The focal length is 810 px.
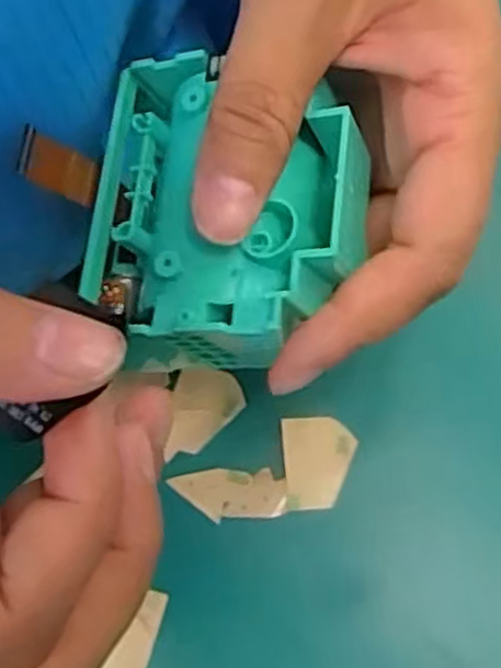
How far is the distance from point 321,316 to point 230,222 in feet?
0.096

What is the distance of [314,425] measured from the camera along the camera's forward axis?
26.7 centimetres

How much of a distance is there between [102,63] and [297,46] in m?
0.054

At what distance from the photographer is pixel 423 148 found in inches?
7.02

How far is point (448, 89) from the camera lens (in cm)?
17.4

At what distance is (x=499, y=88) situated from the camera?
175mm

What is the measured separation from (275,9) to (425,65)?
0.035 m

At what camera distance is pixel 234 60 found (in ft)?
0.583

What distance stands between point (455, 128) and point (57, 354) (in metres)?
0.098

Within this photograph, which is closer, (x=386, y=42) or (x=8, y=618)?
(x=8, y=618)

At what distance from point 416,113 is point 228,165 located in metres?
0.044

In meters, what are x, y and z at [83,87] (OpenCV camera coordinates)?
(-0.040, -0.060, 0.197)

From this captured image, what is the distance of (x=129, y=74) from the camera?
8.32 inches

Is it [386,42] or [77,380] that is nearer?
[77,380]

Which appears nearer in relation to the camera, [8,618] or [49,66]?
[8,618]

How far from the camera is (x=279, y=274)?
18.7 cm

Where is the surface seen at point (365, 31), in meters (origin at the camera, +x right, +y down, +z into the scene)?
(0.027, -0.069, 0.181)

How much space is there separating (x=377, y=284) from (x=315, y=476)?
0.328ft

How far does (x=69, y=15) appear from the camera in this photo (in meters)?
0.186

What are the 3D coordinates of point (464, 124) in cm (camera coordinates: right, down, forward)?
(4.7, -4.6, 17.4)

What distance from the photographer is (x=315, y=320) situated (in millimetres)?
181
